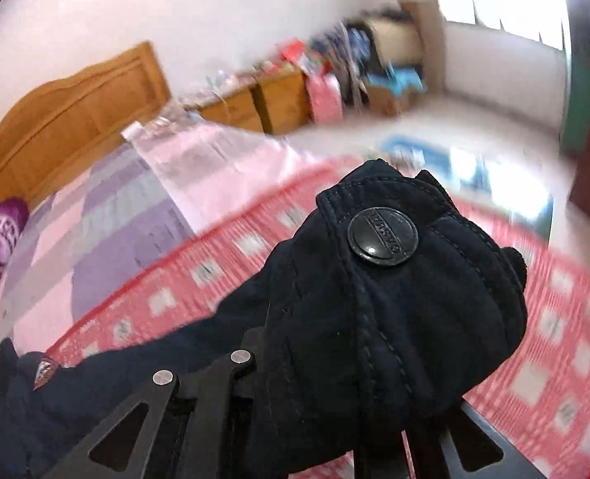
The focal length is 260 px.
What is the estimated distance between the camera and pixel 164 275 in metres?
0.342

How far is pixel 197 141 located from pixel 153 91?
0.970 m

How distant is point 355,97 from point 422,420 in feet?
7.377

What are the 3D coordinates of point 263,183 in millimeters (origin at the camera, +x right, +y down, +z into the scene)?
(-61, -109, 483)

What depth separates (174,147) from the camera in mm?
822

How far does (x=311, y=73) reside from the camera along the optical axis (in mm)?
1665

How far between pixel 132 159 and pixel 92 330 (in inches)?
34.28

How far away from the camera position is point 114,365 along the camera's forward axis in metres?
0.204

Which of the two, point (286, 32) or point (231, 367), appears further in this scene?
point (286, 32)

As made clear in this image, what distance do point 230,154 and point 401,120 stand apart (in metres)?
1.639

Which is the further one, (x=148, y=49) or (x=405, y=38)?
(x=405, y=38)

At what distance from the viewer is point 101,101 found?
1071 mm

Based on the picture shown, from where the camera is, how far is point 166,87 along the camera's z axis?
4.306 ft

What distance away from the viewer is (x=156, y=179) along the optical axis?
0.638 meters

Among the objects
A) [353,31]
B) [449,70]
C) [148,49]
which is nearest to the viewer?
[148,49]

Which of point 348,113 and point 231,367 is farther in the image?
point 348,113

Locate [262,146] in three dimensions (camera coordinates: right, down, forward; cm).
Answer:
(-8.6, -24.3, 63.4)

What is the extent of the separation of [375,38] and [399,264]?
2.324 meters

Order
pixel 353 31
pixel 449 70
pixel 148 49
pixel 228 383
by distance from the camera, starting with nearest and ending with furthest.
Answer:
pixel 228 383 → pixel 148 49 → pixel 353 31 → pixel 449 70

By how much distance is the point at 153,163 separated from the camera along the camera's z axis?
2.508ft

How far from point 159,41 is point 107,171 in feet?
3.305

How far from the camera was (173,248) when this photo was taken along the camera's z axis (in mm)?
387

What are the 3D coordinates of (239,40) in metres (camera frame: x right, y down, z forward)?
(-0.422, -1.484, 1.446)
